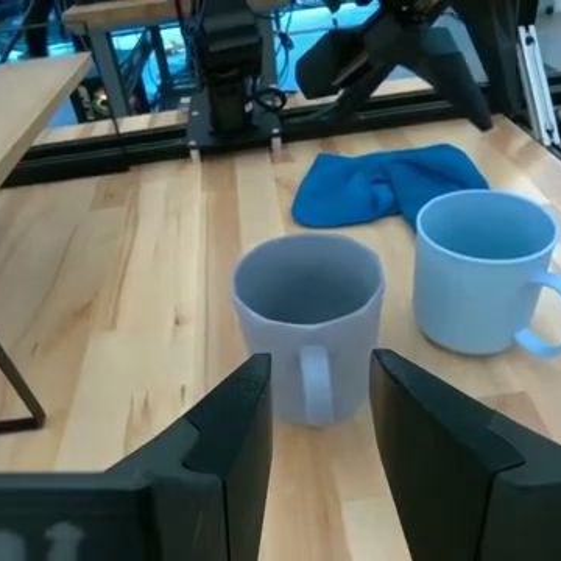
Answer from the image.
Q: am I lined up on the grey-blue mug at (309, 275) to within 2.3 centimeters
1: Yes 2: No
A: 2: No
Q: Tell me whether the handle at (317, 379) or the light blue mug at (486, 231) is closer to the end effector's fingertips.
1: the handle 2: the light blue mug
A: 1: the handle
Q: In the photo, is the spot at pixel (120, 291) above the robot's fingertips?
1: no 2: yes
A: 2: yes
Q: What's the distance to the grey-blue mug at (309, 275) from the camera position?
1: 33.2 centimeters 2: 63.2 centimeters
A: 1: 33.2 centimeters
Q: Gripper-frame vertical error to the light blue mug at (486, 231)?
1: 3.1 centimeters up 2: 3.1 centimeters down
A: 2: 3.1 centimeters down
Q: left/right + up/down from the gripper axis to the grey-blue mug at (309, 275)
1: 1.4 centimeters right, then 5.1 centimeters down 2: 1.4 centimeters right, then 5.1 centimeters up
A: 1: 1.4 centimeters right, then 5.1 centimeters down
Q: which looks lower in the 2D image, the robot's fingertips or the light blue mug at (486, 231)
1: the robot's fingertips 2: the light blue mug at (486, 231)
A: 1: the robot's fingertips
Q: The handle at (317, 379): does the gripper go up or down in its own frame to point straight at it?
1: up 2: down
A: 2: down
